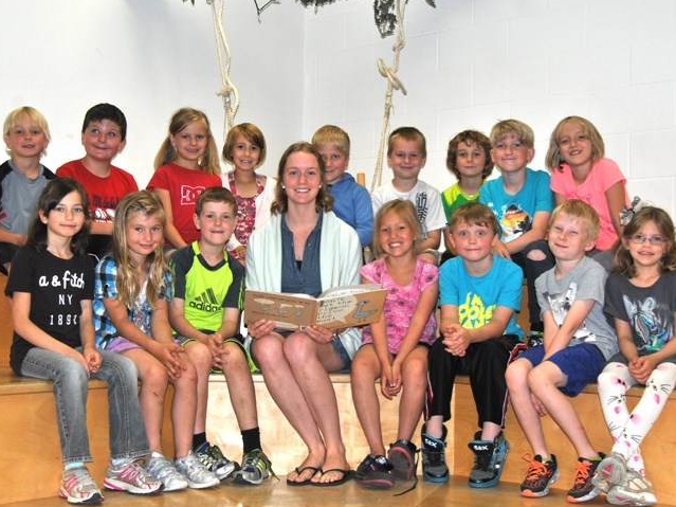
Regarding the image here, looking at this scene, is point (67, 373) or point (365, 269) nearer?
point (67, 373)

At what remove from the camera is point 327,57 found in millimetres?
5038

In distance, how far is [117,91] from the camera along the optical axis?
418cm

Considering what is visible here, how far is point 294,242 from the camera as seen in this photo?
284 centimetres

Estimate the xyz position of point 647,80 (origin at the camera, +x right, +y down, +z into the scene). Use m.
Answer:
(1.39, -0.77, 3.82)

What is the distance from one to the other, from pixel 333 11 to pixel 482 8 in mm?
1016

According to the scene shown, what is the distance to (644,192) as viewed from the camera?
3.80 m

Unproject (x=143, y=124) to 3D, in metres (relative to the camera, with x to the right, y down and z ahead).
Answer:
(-0.98, -0.65, 4.29)

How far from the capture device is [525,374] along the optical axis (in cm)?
245

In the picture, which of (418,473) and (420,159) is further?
(420,159)

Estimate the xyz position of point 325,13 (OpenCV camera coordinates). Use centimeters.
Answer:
(-8, -143, 507)

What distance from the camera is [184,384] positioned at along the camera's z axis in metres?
2.53

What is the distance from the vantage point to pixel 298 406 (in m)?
2.56

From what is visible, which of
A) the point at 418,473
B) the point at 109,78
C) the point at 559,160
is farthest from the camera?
the point at 109,78

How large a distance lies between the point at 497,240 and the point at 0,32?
2.35 m

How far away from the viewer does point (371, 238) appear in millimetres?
3248

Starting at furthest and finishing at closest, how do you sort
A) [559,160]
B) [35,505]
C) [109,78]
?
[109,78] > [559,160] > [35,505]

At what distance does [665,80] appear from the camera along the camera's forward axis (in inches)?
149

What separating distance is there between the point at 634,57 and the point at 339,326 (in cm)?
220

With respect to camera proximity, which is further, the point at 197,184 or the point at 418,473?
the point at 197,184

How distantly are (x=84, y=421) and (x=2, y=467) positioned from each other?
226 millimetres

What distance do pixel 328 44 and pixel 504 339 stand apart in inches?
114

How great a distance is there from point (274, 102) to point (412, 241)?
2.42 metres
